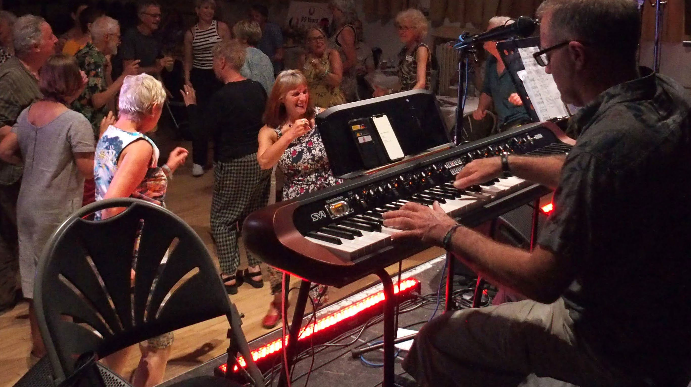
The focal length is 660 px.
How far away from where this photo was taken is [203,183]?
618 centimetres

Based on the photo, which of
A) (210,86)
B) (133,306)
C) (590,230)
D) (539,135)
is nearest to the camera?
(590,230)

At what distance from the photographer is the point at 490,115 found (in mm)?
5789

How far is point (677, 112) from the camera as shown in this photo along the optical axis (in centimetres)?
154

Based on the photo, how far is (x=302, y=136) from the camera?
11.2 feet

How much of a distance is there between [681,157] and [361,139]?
1.06 metres

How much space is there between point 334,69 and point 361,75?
1.80m

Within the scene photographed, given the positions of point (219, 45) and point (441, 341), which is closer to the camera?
point (441, 341)

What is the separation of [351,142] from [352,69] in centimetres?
430

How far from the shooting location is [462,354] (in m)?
1.83

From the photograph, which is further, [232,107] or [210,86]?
[210,86]

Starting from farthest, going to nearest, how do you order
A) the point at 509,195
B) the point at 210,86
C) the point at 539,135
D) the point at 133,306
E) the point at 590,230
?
the point at 210,86
the point at 539,135
the point at 509,195
the point at 133,306
the point at 590,230

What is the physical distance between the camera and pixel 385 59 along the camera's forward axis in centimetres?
841

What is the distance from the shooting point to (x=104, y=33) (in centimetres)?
454

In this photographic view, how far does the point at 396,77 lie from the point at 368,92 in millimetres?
711

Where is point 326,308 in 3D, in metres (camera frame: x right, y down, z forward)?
(-0.10, 0.57, 3.23)

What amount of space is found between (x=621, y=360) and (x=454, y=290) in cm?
199

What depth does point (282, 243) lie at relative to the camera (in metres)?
1.73

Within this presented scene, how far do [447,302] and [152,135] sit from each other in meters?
6.14

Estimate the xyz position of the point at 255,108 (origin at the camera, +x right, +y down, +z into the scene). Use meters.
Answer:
(-0.54, -0.52, 4.00)

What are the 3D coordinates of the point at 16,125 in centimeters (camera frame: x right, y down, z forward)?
(-151, -31, 303)

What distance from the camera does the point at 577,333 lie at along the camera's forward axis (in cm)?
167

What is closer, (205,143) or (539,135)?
(539,135)
